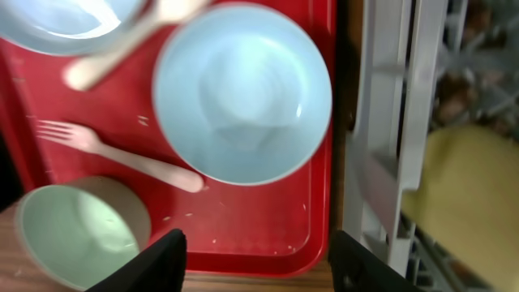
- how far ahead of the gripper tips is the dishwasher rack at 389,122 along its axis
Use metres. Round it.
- 0.07 m.
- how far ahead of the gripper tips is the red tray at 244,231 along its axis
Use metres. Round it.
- 0.13 m.
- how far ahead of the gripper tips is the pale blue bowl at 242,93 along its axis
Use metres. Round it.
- 0.14 m.
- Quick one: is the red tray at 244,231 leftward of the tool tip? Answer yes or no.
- Yes.
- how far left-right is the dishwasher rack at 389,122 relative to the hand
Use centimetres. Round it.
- Right by 8 cm.
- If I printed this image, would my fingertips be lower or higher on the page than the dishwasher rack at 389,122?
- Lower.
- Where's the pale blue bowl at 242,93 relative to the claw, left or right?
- Left.
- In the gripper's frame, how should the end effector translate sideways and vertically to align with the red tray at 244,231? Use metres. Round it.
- Left by 0.01 m and down by 0.12 m.
